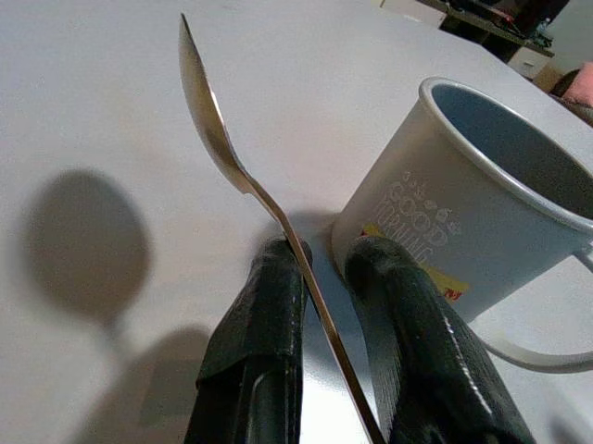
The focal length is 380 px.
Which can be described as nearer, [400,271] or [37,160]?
[400,271]

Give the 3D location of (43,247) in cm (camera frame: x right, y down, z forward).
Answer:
(-8.3, 0.8, 12.0)

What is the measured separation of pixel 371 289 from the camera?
0.082 m

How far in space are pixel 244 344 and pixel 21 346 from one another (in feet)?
0.247

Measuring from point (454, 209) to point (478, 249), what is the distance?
0.053 ft

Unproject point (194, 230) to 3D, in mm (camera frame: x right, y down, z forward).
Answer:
(-42, 4, 148)

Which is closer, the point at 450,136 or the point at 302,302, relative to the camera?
the point at 302,302

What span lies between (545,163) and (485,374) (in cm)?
13.9

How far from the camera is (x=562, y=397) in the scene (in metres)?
0.167

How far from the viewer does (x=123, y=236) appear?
0.441 ft

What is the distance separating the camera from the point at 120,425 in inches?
3.79

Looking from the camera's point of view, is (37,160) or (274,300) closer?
(274,300)

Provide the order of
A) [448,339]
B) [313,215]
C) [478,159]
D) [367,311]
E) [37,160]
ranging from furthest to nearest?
[313,215], [37,160], [478,159], [367,311], [448,339]

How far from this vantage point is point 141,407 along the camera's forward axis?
101mm

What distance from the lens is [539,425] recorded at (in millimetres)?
152

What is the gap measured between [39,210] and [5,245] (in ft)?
0.059

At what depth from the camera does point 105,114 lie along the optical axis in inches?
6.90

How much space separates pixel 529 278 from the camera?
5.26 inches

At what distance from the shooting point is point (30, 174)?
5.35 inches

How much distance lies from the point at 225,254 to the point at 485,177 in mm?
95

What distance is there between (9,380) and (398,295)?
0.097 metres

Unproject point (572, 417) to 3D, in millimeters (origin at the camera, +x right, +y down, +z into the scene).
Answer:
(116, 84, 161)

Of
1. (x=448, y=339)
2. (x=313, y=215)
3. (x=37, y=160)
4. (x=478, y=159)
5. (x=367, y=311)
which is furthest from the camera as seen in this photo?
(x=313, y=215)
